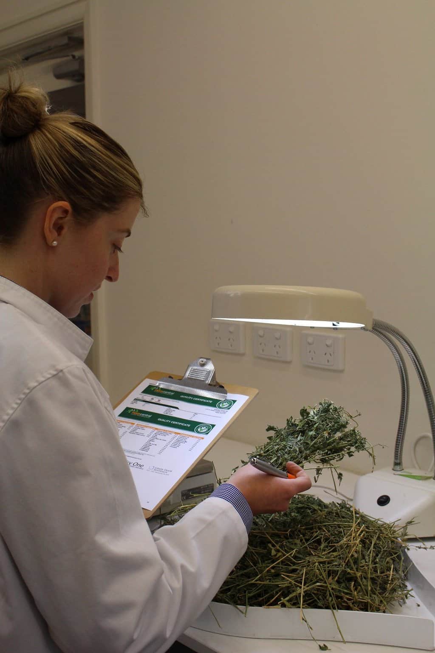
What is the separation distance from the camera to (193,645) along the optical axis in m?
0.88

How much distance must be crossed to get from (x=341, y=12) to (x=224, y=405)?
1074 millimetres

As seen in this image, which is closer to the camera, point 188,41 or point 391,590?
point 391,590

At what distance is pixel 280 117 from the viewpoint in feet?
5.63

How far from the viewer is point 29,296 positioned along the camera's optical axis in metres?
0.76

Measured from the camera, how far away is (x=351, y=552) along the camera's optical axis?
923mm

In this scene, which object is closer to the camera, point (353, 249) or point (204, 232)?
point (353, 249)

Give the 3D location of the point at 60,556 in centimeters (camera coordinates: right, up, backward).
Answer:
(-17, -25, -66)

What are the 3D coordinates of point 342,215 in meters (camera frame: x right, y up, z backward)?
(0.33, 0.30, -1.61)

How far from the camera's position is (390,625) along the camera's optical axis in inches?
33.5

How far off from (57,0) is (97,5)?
0.20m

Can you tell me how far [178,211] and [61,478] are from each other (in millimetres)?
1468

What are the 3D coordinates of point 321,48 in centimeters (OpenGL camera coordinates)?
(28, 74, -161)

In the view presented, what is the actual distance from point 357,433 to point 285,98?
1.05 metres

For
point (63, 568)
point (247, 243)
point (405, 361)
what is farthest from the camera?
point (247, 243)

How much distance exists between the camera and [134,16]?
2.08 metres

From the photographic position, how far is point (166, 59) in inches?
78.8

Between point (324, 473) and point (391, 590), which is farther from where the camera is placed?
point (324, 473)

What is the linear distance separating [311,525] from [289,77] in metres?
1.23

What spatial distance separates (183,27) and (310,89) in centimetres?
56

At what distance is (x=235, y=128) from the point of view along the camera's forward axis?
183 centimetres

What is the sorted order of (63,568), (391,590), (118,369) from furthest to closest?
(118,369) → (391,590) → (63,568)

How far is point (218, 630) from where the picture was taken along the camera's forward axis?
2.88 ft
